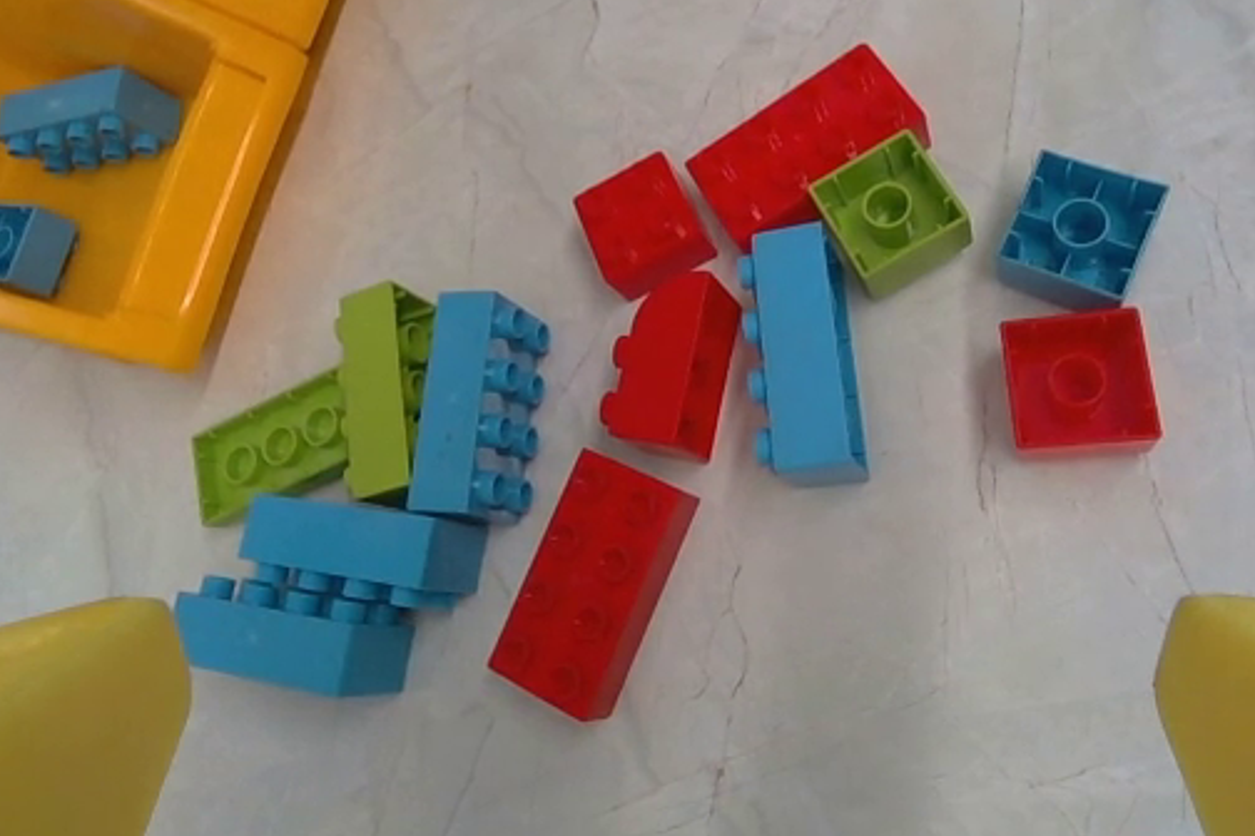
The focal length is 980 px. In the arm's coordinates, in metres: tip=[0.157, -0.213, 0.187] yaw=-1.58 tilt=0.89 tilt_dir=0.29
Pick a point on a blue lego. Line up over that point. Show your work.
Blue lego: pixel (1084, 222)
Spot straight below the gripper: (902, 662)
Offset right in the image ≈ 0.058 m
Offset up in the image ≈ 0.104 m
Image right, in the arm's axes = (cos(yaw), sin(yaw)) = (cos(-1.58), sin(-1.58)) = (-0.009, -1.000)
Image up, in the arm's axes = (-sin(yaw), cos(yaw)) = (1.000, -0.009)
Move = offset right × image right + offset up × image up = 0.058 × (-0.009, -1.000) + 0.104 × (1.000, -0.009) = (0.103, -0.059) m
Target = tip + move = (0.157, -0.213) + (0.103, -0.059) = (0.260, -0.272) m
Distance to move = √(0.103² + (-0.059)²) = 0.119 m
Lined up to begin with (within 0.02 m)? 0.119 ≥ 0.02, so no
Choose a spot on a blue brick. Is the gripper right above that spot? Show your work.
Blue brick: pixel (481, 389)
Spot straight below the gripper: (902, 662)
Offset right in the image ≈ -0.105 m
Offset up in the image ≈ 0.073 m
Image right, in the arm's axes = (cos(yaw), sin(yaw)) = (cos(-1.58), sin(-1.58)) = (-0.009, -1.000)
Image up, in the arm's axes = (-sin(yaw), cos(yaw)) = (1.000, -0.009)
Move = offset right × image right + offset up × image up = -0.105 × (-0.009, -1.000) + 0.073 × (1.000, -0.009) = (0.074, 0.104) m
Target = tip + move = (0.157, -0.213) + (0.074, 0.104) = (0.231, -0.109) m
Distance to move = √(0.074² + 0.104²) = 0.128 m
Lined up (within 0.02 m)? 0.128 ≥ 0.02, so no
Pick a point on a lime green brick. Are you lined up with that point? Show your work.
Lime green brick: pixel (895, 217)
Spot straight below the gripper: (902, 662)
Offset right in the image ≈ 0.011 m
Offset up in the image ≈ 0.115 m
Image right, in the arm's axes = (cos(yaw), sin(yaw)) = (cos(-1.58), sin(-1.58)) = (-0.009, -1.000)
Image up, in the arm's axes = (-sin(yaw), cos(yaw)) = (1.000, -0.009)
Move = offset right × image right + offset up × image up = 0.011 × (-0.009, -1.000) + 0.115 × (1.000, -0.009) = (0.115, -0.012) m
Target = tip + move = (0.157, -0.213) + (0.115, -0.012) = (0.272, -0.225) m
Distance to move = √(0.115² + (-0.012)²) = 0.116 m
Lined up (within 0.02 m)? 0.116 ≥ 0.02, so no
